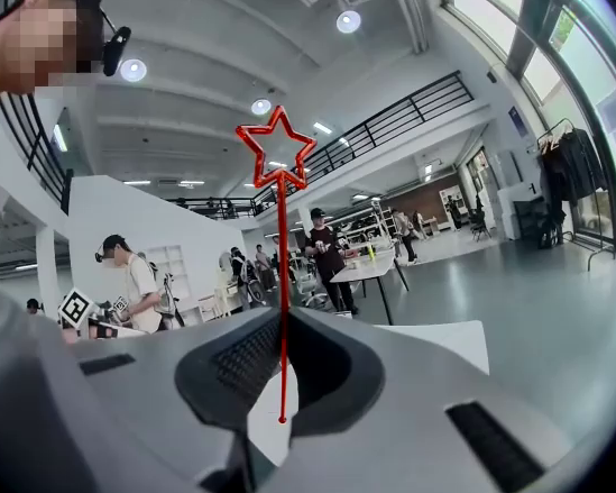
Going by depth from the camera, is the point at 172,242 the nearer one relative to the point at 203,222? Yep.
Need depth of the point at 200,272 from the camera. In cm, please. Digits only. 352
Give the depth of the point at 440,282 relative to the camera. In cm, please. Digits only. 245
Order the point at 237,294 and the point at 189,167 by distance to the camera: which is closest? point at 237,294
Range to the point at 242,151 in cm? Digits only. 665
